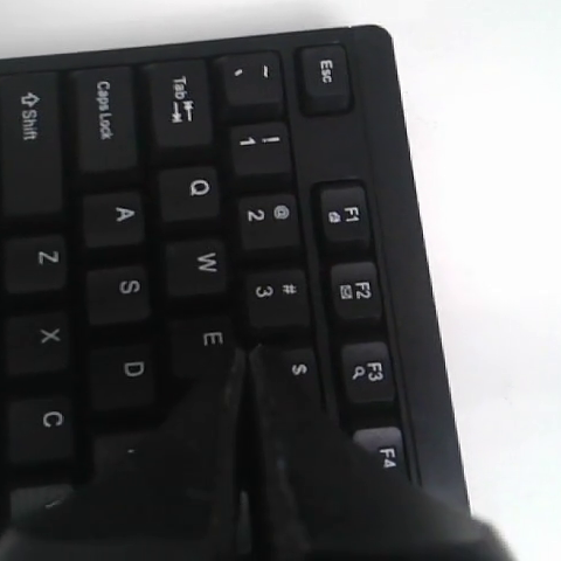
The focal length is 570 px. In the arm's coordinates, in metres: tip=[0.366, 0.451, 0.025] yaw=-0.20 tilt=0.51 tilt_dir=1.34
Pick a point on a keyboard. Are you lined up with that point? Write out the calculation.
Keyboard: pixel (92, 222)
Where the gripper would land: (243, 412)
Error right in the image ~ -0.038 m
Error up in the image ~ 0.044 m
Image right, in the arm's axes = (cos(yaw), sin(yaw)) = (cos(-0.20), sin(-0.20)) = (0.980, -0.199)
Image up, in the arm's axes = (-sin(yaw), cos(yaw)) = (0.199, 0.980)
Move = error right * image right + error up * image up = -0.038 * (0.980, -0.199) + 0.044 * (0.199, 0.980) = (-0.028, 0.051) m
New position = tip + move = (0.366, 0.451) + (-0.028, 0.051) = (0.338, 0.502) m
Length of the move = sqrt((-0.028)**2 + 0.051**2) = 0.058 m
Lined up (within 0.02 m)? 0.058 >= 0.02, so no
